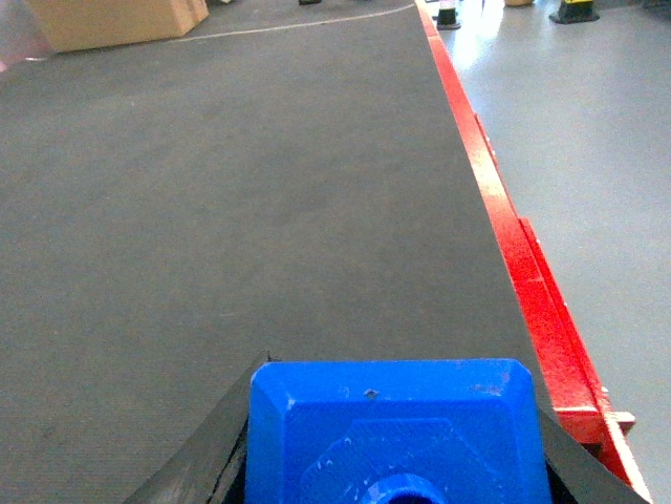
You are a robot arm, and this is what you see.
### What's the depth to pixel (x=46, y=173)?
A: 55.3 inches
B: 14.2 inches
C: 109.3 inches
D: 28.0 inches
D

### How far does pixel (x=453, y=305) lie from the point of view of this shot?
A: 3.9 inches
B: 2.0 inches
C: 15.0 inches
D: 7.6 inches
C

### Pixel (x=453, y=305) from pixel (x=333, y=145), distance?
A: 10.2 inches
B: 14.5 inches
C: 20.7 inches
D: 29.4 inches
B

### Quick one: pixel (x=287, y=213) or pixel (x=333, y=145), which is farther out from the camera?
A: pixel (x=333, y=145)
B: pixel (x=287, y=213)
A

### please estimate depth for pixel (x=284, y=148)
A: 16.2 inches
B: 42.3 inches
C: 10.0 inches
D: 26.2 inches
D

